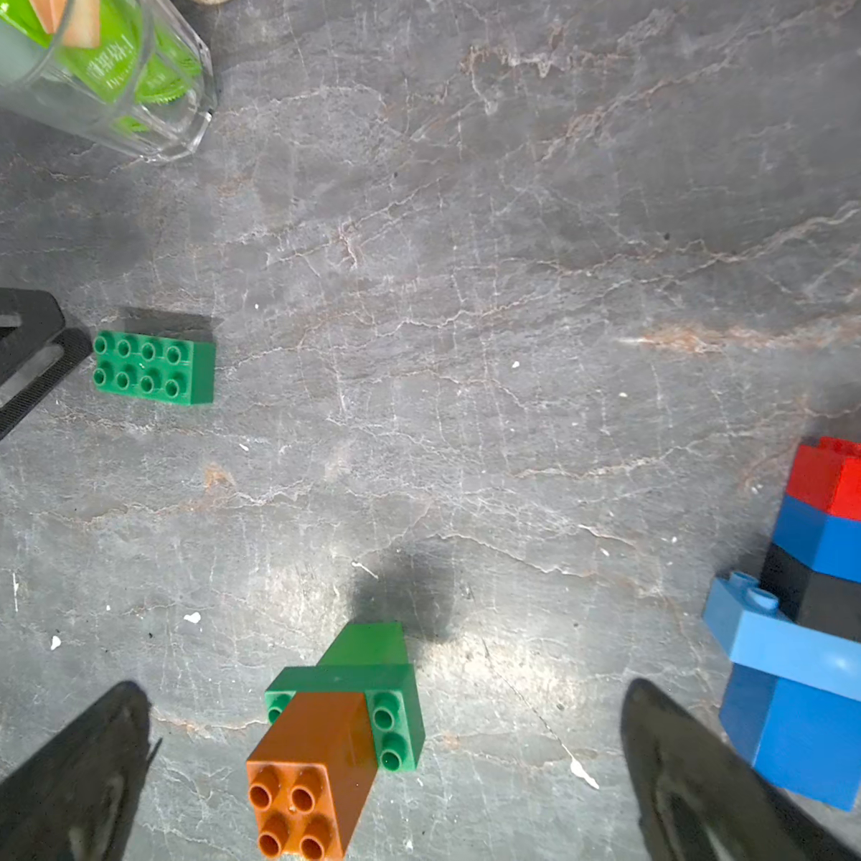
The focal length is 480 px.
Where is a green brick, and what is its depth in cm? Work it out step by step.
Pixel: (157, 369)
Edge pixels: (95, 362), (213, 376)
Size in the image = √((213 - 95)² + (376 - 362)²) = 119 px
True size ≈ 6.7 cm
Distance = focal length · true size / size in the image = 480 · 6.7 / 119 = 27.0 cm
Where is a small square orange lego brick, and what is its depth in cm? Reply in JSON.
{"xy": [310, 766], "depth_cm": 15.9}
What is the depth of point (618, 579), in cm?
21.6
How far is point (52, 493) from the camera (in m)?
0.31
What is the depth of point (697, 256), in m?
0.20
